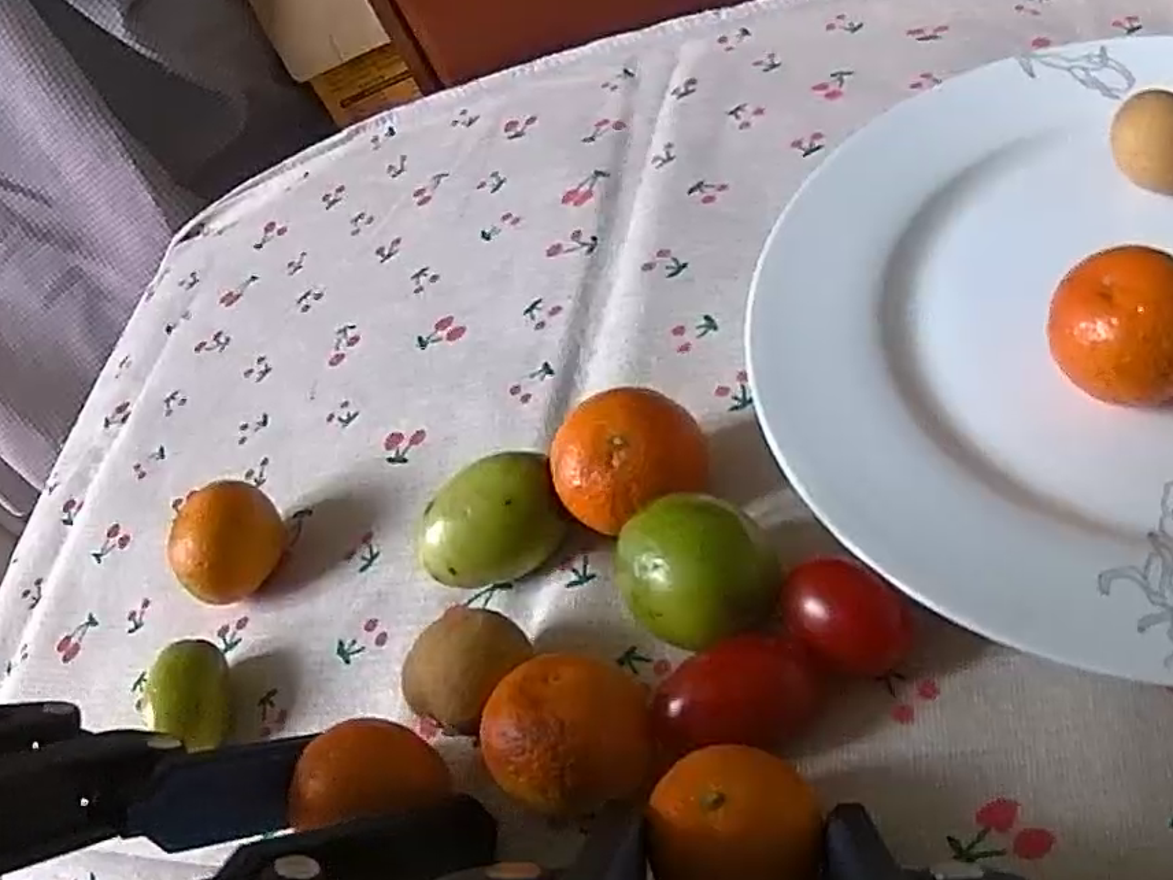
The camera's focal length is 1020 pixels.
What's the actual width across the green fruit at (700, 572)?
The green fruit at (700, 572): about 1.1 in.
What distance is the orange at (1127, 318) from the camera at?
Close to 7.0 in.
